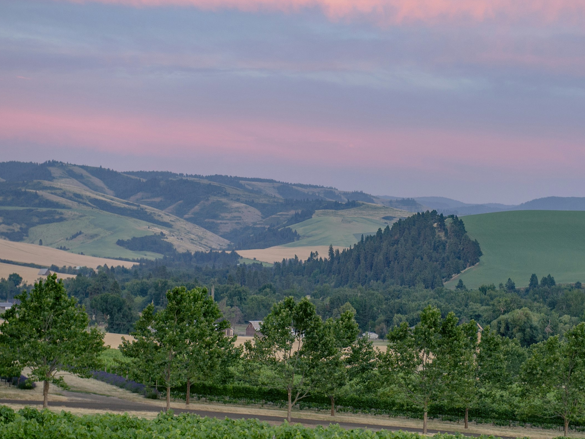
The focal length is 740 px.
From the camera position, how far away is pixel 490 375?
65.7 m

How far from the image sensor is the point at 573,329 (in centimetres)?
6066

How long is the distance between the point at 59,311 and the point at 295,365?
741 inches

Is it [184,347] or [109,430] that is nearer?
[109,430]

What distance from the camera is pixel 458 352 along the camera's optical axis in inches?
2320

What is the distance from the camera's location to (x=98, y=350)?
63451mm

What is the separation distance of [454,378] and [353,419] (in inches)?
372

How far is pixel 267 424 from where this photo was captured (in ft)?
86.6

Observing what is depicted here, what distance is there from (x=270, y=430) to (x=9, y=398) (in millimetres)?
42320

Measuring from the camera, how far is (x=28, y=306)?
58585mm

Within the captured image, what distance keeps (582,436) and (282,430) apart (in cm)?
4752

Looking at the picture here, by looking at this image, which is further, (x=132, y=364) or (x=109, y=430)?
(x=132, y=364)

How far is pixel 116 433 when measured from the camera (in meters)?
24.2

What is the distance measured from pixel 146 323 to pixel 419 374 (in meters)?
24.5

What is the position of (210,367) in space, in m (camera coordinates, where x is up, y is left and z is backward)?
(-12.83, 6.97, -65.78)

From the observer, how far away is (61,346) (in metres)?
57.6

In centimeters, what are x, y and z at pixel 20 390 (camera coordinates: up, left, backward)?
(-1453, 2288, -6621)

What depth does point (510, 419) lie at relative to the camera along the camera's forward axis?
65577 millimetres

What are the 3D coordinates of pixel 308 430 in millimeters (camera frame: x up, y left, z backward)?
(-7160, -587, -25512)

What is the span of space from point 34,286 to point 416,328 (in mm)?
29814
